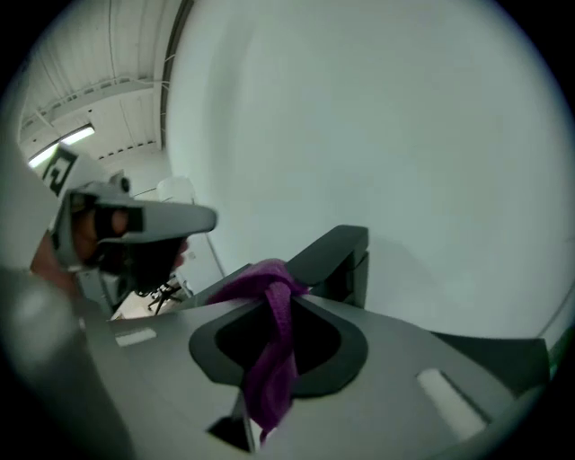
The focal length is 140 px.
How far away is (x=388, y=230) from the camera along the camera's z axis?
15.0 centimetres

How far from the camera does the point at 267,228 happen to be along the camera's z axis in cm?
34.1

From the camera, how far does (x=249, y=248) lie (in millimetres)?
477

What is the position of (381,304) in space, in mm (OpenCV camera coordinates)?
(161, 131, 187)

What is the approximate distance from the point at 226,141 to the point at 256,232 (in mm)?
278

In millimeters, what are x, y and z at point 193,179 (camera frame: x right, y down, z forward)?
(-653, -339, 806)

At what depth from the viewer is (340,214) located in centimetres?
19.2

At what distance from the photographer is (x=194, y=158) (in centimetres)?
63.0

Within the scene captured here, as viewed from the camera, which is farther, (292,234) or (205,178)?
(205,178)

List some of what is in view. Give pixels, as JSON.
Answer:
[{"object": "black faucet", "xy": [337, 256]}, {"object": "purple cloth", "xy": [270, 360]}]

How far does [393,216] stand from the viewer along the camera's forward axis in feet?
0.460

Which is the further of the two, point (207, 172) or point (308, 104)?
point (207, 172)

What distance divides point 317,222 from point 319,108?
173mm

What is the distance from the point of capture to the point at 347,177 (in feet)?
0.538

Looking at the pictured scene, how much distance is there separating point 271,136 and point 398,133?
19.9 centimetres

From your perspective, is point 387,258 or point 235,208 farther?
point 235,208

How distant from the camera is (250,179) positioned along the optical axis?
1.035ft

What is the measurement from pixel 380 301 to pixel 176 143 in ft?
5.957
